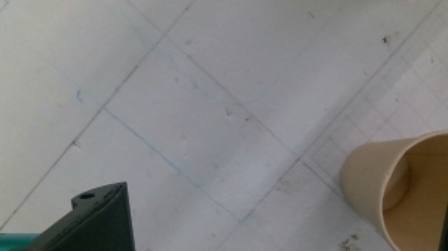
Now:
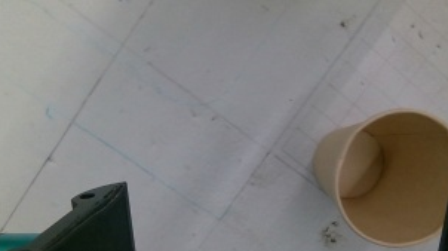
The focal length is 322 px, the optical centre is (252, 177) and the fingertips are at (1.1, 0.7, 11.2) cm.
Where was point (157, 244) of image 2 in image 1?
[176, 241]
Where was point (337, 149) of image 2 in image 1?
[382, 163]
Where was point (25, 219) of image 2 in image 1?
[42, 202]
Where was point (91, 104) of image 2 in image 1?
[124, 91]
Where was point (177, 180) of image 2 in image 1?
[203, 178]
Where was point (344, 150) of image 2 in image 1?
[393, 165]
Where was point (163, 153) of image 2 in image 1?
[193, 149]
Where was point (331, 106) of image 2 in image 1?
[364, 119]
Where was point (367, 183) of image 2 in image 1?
[391, 199]
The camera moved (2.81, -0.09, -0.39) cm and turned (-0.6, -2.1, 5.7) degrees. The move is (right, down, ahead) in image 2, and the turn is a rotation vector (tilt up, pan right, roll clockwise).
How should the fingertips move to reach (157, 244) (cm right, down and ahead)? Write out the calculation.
Match in image 1: (176, 241)
Lens distortion: small
Without the rotation = (176, 241) rotated by (0.6, 2.1, -5.7) degrees = (195, 244)
Shift in x = 195 - 157 = 38 px
Pixels from centre = 195 - 252 = -57 px
Depth = (focal length * move right - pixels from centre * move ahead) / shift = (322 * 2.81 - (-57) * (-0.39)) / 38 = (904.82 - 22.23) / 38 = 882.59 / 38 = 23.2 cm
Right of the camera = (x - centre x) * depth / focal length = (157 - 252) * 23.2 / 322 = -6.8 cm
Down from the camera = (y - centre y) * depth / focal length = (244 - 177) * 23.2 / 322 = 4.8 cm
Offset = (right, down, depth) - fingertips = (-6.8, 4.8, 23.2) - (1.1, 0.7, 11.2) = (-7.9, 4.1, 12.0) cm
Between the fingers? no
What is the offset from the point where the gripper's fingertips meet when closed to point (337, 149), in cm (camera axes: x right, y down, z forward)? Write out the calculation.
Match in image 1: (382, 163)
Lens distortion: small
Without the rotation = (382, 163) rotated by (0.6, 2.1, -5.7) degrees = (394, 146)
Shift in x = 394 - 337 = 57 px
Pixels from centre = 394 - 252 = 142 px
Depth = (focal length * move right - pixels from centre * move ahead) / shift = (322 * 2.81 - 142 * (-0.39)) / 57 = (904.82 - (-55.38)) / 57 = 960.2 / 57 = 16.8 cm
Right of the camera = (x - centre x) * depth / focal length = (337 - 252) * 16.8 / 322 = 4.4 cm
Down from the camera = (y - centre y) * depth / focal length = (149 - 177) * 16.8 / 322 = -1.5 cm
Offset = (right, down, depth) - fingertips = (4.4, -1.5, 16.8) - (1.1, 0.7, 11.2) = (3.3, -2.2, 5.6) cm
Between the fingers? no
